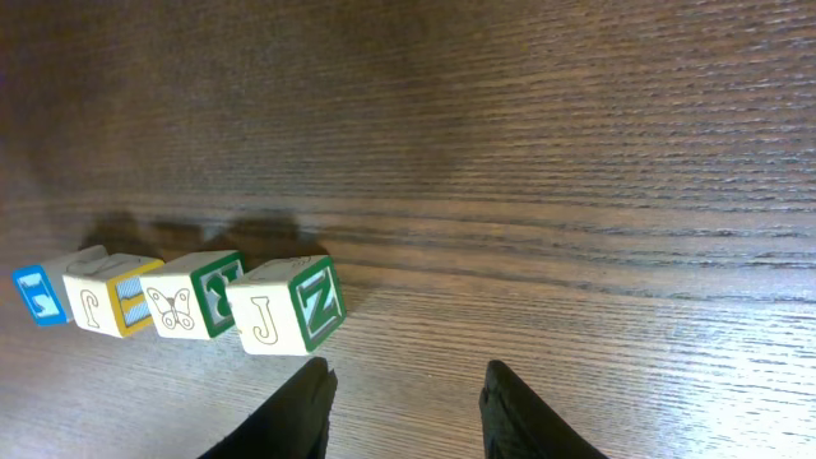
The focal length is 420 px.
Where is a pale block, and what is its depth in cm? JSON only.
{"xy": [109, 304], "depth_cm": 18.3}
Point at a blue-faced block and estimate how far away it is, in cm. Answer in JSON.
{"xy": [38, 281], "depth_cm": 20.0}
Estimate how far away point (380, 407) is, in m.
0.184
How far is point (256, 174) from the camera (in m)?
0.173
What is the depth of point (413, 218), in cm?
15.3
